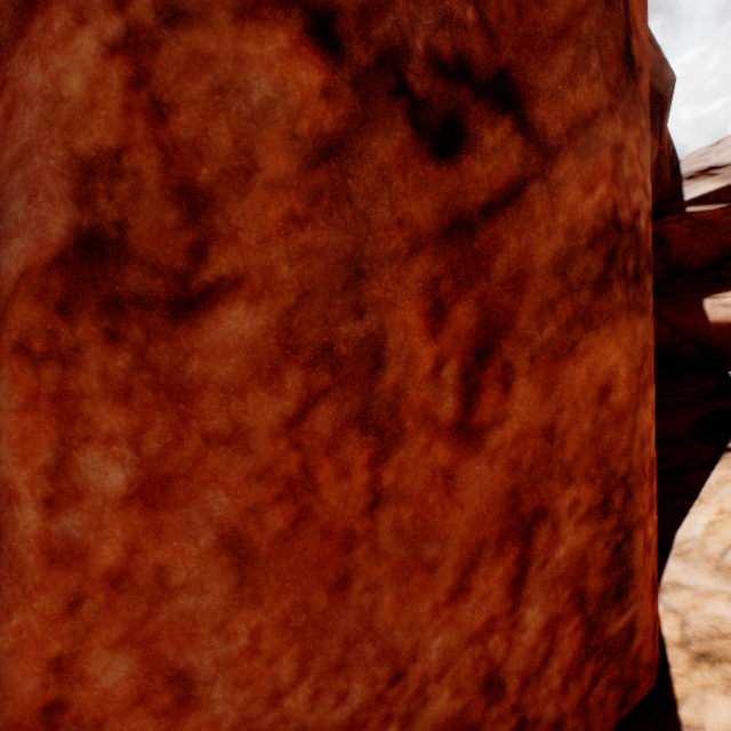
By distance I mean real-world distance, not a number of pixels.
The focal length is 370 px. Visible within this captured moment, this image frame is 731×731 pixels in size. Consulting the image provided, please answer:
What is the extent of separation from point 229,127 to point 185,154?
0.19m

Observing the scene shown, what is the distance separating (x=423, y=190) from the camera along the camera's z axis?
1.56 m

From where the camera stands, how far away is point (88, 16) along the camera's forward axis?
51.2 inches

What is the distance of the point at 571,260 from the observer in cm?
184

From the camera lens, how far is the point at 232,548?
1.51 m

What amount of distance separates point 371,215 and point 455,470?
4.07ft

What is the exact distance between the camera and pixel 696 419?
5.91 meters

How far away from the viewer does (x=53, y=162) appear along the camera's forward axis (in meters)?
1.34

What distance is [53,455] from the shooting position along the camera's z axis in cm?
142

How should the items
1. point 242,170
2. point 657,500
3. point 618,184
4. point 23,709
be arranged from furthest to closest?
point 657,500 > point 618,184 > point 23,709 > point 242,170

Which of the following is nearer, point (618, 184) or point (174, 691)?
point (174, 691)

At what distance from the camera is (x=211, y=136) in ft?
4.36

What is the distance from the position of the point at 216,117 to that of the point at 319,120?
0.37 m

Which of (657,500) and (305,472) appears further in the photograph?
(657,500)

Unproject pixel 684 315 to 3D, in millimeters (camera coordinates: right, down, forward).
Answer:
(7745, -1205, 8867)

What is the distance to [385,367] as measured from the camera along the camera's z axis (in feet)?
5.30

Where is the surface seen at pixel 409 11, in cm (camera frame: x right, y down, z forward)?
(17, -140, 144)

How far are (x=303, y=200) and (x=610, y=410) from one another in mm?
1958

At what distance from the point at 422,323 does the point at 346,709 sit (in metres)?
1.87

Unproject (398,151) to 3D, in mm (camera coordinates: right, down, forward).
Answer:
(134, -882, 1505)

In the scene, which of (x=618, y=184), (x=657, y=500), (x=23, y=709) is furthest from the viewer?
(x=657, y=500)

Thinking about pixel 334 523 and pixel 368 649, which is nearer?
pixel 334 523

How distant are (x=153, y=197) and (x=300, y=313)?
0.67m
